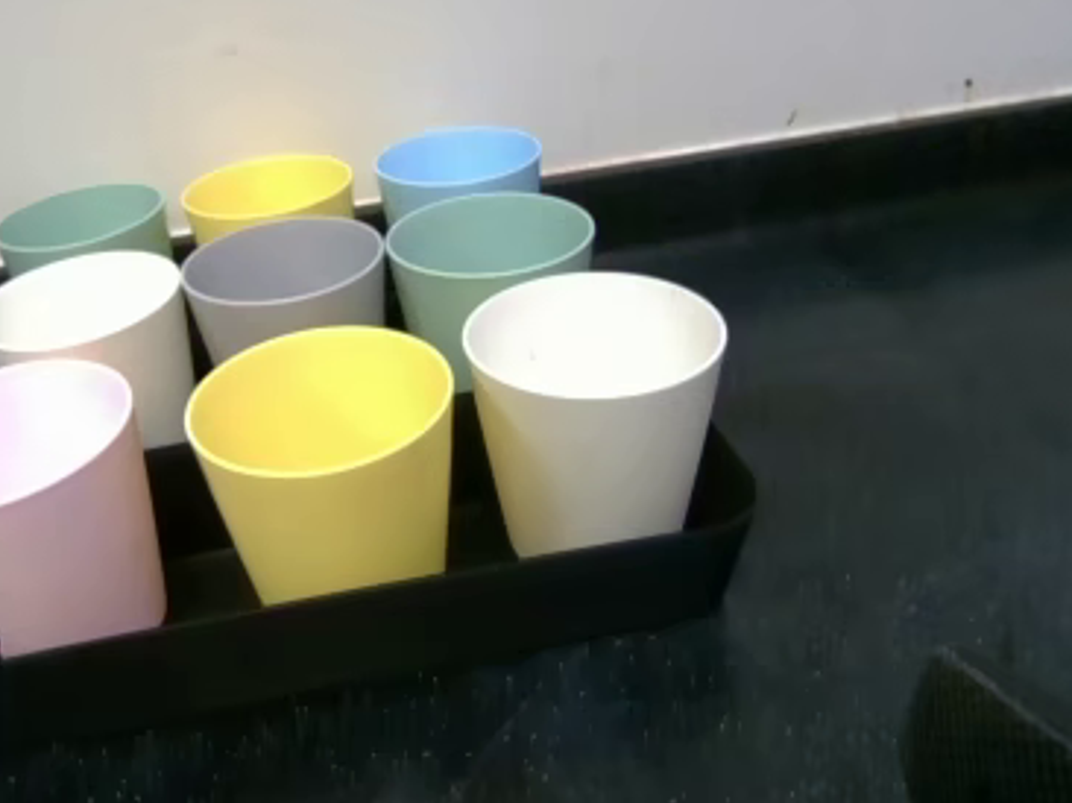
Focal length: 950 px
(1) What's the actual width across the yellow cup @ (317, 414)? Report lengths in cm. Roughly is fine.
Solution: ~7 centimetres
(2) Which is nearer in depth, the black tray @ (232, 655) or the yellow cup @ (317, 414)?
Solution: The black tray
